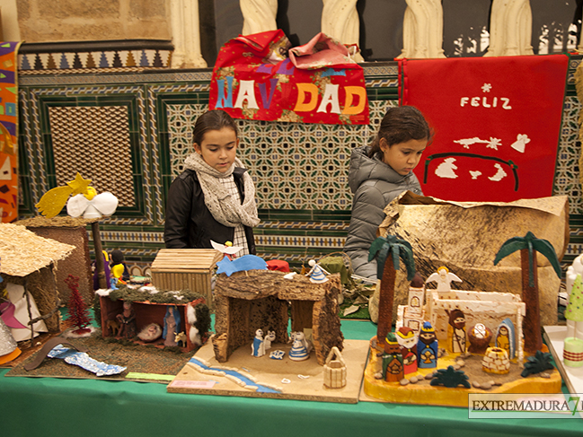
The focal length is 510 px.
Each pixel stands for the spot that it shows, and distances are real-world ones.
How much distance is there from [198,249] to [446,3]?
3213 mm

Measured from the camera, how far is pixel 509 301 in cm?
181

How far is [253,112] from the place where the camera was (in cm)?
430

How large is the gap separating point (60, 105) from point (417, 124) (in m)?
3.43

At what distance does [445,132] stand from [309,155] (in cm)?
112

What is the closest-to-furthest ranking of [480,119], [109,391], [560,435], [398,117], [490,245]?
[560,435], [109,391], [490,245], [398,117], [480,119]

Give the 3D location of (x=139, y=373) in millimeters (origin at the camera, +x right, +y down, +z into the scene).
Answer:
(-535, 548, 1824)

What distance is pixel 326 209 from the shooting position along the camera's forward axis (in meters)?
4.44

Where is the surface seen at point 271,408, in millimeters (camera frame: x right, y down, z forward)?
(-61, 592, 1600)

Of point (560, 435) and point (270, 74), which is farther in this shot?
point (270, 74)

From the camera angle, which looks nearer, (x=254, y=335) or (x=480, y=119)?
(x=254, y=335)

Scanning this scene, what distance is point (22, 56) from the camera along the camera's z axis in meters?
4.59

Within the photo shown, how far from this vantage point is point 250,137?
441 centimetres

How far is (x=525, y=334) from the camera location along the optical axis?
5.82 ft

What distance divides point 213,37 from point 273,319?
3.37m

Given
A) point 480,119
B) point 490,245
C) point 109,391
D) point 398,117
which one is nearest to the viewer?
point 109,391

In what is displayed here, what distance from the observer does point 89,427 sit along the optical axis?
176 cm

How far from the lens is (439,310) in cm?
184

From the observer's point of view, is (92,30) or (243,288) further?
(92,30)

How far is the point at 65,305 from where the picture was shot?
2466mm

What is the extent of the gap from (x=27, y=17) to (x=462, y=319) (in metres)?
4.53

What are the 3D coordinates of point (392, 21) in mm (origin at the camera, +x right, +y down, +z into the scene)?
(859, -1677, 4366)

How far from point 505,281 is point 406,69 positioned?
2.50m
